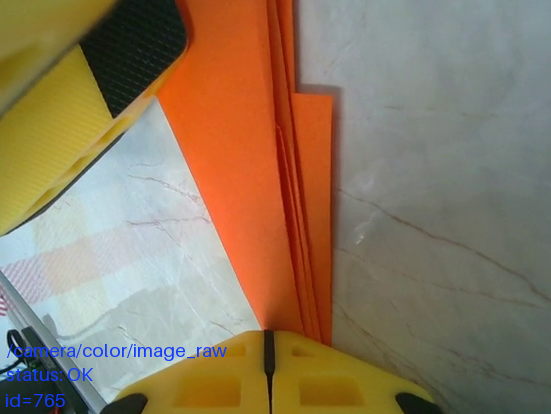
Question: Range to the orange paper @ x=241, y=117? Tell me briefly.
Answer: Maybe 7.5 centimetres.

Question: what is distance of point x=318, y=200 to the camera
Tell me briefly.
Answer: Estimated at 7.1 centimetres.

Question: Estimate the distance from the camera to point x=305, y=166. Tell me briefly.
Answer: Somewhere near 7.0 centimetres.

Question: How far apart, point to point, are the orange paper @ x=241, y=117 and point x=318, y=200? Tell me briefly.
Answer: Approximately 2.2 centimetres.

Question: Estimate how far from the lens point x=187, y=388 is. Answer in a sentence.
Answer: It's about 6.7 centimetres away.

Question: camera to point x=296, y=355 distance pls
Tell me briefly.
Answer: 7.8 centimetres from the camera.

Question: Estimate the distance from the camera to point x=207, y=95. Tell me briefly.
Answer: Roughly 7.9 centimetres from the viewpoint.

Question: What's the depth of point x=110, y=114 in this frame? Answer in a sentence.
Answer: It's roughly 7.5 centimetres from the lens.

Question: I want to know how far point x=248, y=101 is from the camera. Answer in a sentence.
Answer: Its depth is about 7.3 centimetres.

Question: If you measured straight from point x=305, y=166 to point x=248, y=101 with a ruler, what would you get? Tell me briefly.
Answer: 1.7 centimetres

